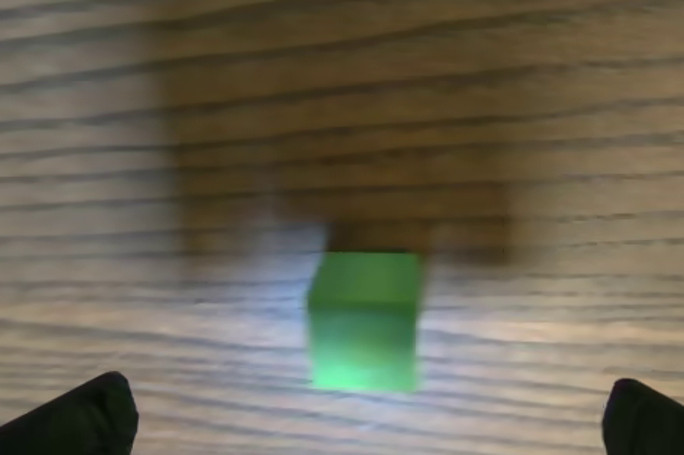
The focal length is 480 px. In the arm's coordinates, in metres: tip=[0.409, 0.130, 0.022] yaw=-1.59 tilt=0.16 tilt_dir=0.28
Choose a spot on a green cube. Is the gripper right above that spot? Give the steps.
Green cube: at (366, 321)
Where the gripper would land: (372, 355)
Error right in the image: about -0.001 m
Error up in the image: about 0.010 m
Image right, in the arm's axes = (cos(yaw), sin(yaw)) = (cos(-1.59), sin(-1.59)) = (-0.019, -1.000)
Image up, in the arm's axes = (-sin(yaw), cos(yaw)) = (1.000, -0.019)
Move = error right * image right + error up * image up = -0.001 * (-0.019, -1.000) + 0.010 * (1.000, -0.019) = (0.010, 0.001) m
New position = tip + move = (0.409, 0.130) + (0.010, 0.001) = (0.419, 0.131) m
Distance to move = sqrt(0.010^2 + 0.001^2) = 0.010 m
Lined up (within 0.02 m)? 0.010 < 0.02, so yes
